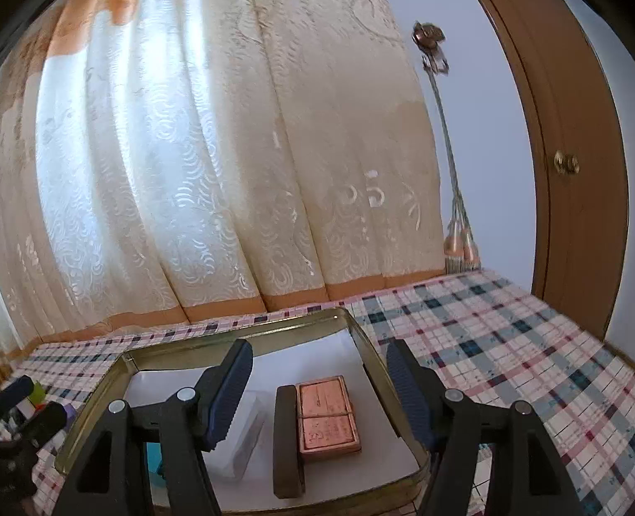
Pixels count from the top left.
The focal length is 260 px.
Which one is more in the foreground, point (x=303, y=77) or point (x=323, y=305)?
point (x=303, y=77)
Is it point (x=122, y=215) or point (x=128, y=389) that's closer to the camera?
point (x=128, y=389)
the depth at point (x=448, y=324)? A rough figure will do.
273 millimeters
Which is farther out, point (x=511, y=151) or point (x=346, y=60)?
point (x=511, y=151)
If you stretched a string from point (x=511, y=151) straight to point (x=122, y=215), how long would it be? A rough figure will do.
751 millimeters
